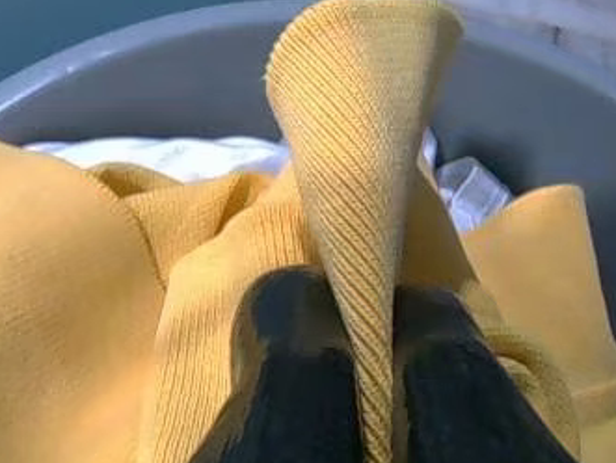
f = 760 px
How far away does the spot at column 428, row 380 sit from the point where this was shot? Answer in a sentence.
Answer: Measured from the camera, the spot at column 428, row 380 is 6.7 cm away.
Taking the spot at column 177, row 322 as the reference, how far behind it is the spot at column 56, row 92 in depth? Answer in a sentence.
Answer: Along the optical axis, the spot at column 56, row 92 is offset behind the spot at column 177, row 322 by 12.5 cm.
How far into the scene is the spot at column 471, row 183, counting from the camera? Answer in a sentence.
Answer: Seen from the camera, the spot at column 471, row 183 lies at a depth of 28.7 cm.
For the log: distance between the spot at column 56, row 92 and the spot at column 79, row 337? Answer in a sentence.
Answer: The spot at column 79, row 337 lies at a distance from the spot at column 56, row 92 of about 13.8 cm.
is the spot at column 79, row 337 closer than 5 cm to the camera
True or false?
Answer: false
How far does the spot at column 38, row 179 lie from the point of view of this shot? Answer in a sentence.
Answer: In this image, the depth of the spot at column 38, row 179 is roughly 12.5 cm.
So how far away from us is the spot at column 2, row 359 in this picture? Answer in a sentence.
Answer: In this image, the depth of the spot at column 2, row 359 is roughly 10.5 cm.
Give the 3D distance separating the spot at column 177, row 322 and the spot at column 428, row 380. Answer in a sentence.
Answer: The real-world distance between the spot at column 177, row 322 and the spot at column 428, row 380 is approximately 5.1 cm.
